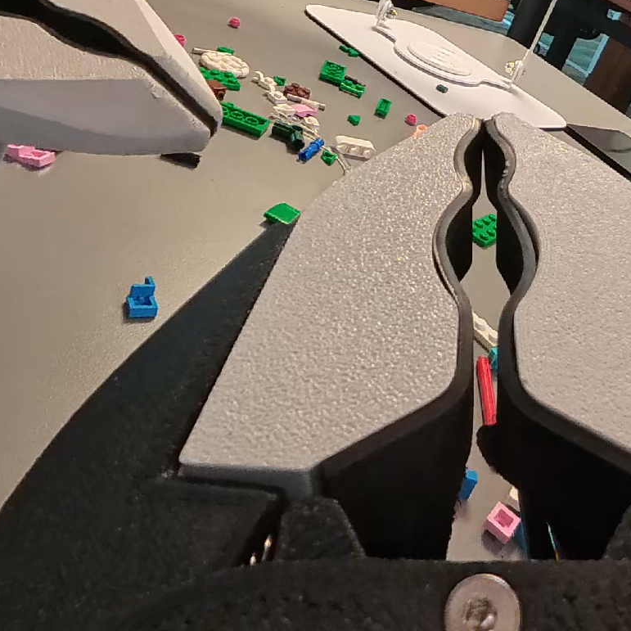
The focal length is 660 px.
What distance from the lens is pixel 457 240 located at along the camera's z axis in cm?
9.5

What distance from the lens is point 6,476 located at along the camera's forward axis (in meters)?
0.186

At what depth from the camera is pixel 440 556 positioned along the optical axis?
193 mm

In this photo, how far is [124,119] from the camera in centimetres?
15.9

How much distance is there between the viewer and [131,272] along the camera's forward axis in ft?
0.816

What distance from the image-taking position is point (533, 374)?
0.072 metres

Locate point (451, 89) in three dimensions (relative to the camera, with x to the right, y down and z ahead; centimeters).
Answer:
(11.0, -18.3, 51.0)

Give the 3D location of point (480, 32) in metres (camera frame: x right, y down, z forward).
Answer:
(0.200, -0.348, 0.749)

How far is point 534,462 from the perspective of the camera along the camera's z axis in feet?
0.244

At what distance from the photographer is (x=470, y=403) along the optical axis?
79mm

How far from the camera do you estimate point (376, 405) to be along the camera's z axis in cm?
7.4
